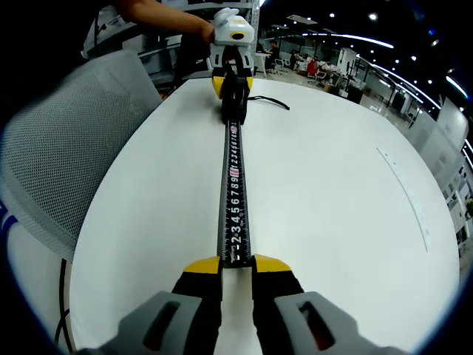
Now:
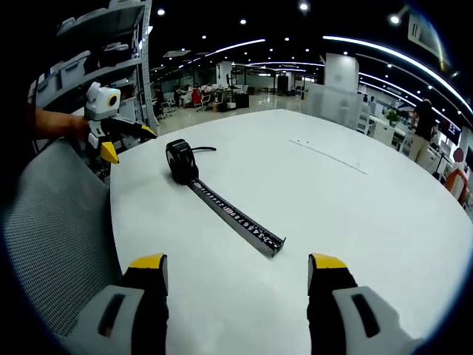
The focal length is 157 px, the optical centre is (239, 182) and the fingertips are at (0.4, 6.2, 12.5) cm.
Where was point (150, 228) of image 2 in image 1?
[156, 149]
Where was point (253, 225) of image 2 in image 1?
[240, 209]
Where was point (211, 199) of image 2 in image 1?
[230, 149]
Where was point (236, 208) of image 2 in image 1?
[244, 176]
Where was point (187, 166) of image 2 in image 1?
[234, 103]
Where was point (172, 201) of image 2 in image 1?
[197, 134]
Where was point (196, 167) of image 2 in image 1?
[245, 111]
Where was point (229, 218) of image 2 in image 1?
[225, 181]
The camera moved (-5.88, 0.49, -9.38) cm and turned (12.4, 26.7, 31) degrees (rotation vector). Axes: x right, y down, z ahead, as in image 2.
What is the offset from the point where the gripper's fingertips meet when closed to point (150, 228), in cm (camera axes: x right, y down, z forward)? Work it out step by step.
Same point in image 1: (156, 149)
Lens distortion: large, but it mostly cancels out here
With the camera's turn undone = (156, 149) rotated by (-12.4, -26.7, -31) degrees = (22, 275)
Parallax in x = 22 - 150 = -128 px
Pixels from centre = 22 - 239 = -217 px
Depth = (focal length * move right - pixels from centre * move ahead) / parallax = (157 * (-5.88) - (-217) * (-9.38)) / (-128) = (-923.16 - 2035.46) / (-128) = -2958.62 / (-128) = 23.1 cm
Right of the camera ~ -15.3 cm
Down from the camera ~ 7.8 cm
From the fingertips = (right, down, depth) - fingertips = (-15.3, 7.8, 23.1) - (0.4, 6.2, 12.5) = (-15.7, 1.6, 10.6) cm
If I closed now, would that point be between the fingertips? no
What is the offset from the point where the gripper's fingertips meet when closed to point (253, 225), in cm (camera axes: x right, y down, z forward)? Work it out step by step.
Same point in image 1: (240, 209)
Lens distortion: small
With the camera's turn undone = (240, 209) rotated by (-12.4, -26.7, -31) degrees = (190, 265)
Parallax in x = 190 - 253 = -63 px
Pixels from centre = 190 - 239 = -49 px
Depth = (focal length * move right - pixels from centre * move ahead) / parallax = (157 * (-5.88) - (-49) * (-9.38)) / (-63) = (-923.16 - 459.62) / (-63) = -1382.78 / (-63) = 21.9 cm
Right of the camera ~ 2.0 cm
Down from the camera ~ 6.2 cm
From the fingertips = (right, down, depth) - fingertips = (2.0, 6.2, 21.9) - (0.4, 6.2, 12.5) = (1.6, 0.0, 9.4) cm
If I closed now, would that point be between the fingertips? no
